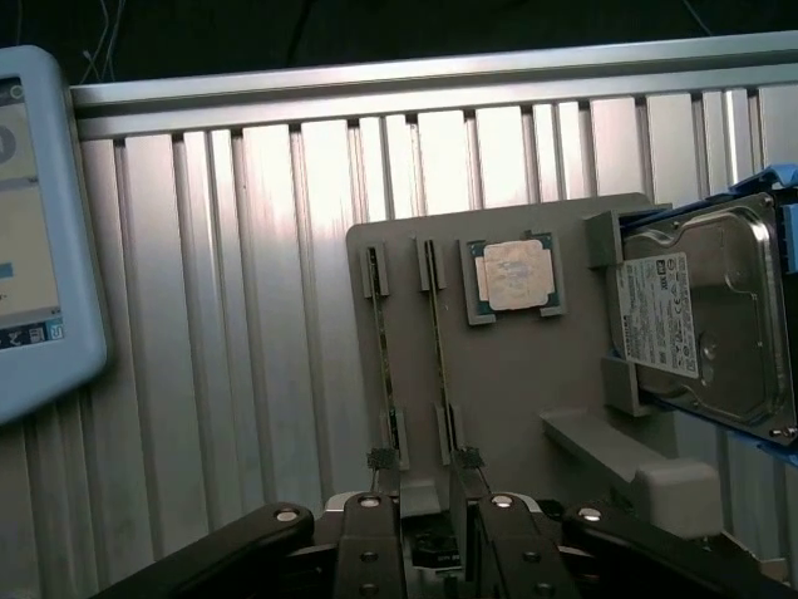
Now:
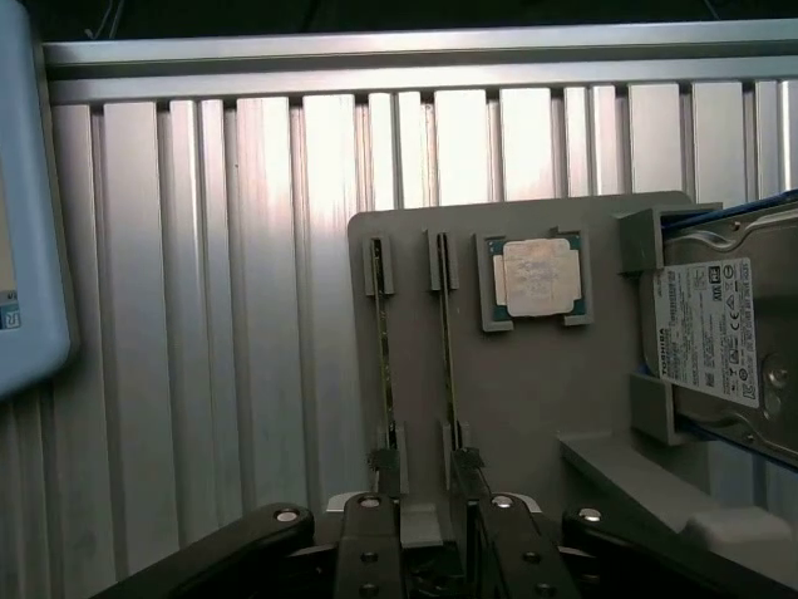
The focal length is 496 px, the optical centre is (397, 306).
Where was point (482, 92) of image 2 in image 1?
[460, 112]
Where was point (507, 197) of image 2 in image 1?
[486, 204]
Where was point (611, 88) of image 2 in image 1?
[575, 103]
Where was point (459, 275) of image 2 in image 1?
[446, 276]
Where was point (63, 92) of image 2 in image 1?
[89, 128]
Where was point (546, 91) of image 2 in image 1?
[517, 108]
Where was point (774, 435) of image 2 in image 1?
[710, 399]
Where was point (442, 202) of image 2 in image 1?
[428, 210]
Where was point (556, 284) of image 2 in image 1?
[531, 280]
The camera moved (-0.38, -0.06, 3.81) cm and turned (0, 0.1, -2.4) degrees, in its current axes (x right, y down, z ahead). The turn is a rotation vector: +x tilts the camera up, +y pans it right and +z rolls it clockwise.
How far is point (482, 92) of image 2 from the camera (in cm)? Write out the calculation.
Same point in image 1: (460, 112)
Lens distortion: small
With the camera's turn undone = (460, 112) rotated by (0, -0.1, 2.4) degrees = (467, 115)
Parallax in y = 115 - 92 = 23 px
Pixels from centre = 115 - 306 = -191 px
Depth = (focal length * move down - pixels from centre * move ahead) / parallax = (496 * (-0.06) - (-191) * 3.81) / 23 = (-29.76 - (-727.71)) / 23 = 697.95 / 23 = 30.3 cm
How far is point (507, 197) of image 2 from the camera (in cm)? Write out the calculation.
Same point in image 1: (486, 204)
Lens distortion: small
With the camera's turn undone = (486, 204) rotated by (0, -0.1, 2.4) degrees = (489, 208)
Parallax in x = 489 - 507 = -18 px
Pixels from centre = 489 - 397 = 92 px
Depth = (focal length * move right - pixels from centre * move ahead) / parallax = (496 * (-0.38) - 92 * 3.81) / (-18) = (-188.48 - 350.52) / (-18) = -539 / (-18) = 29.9 cm
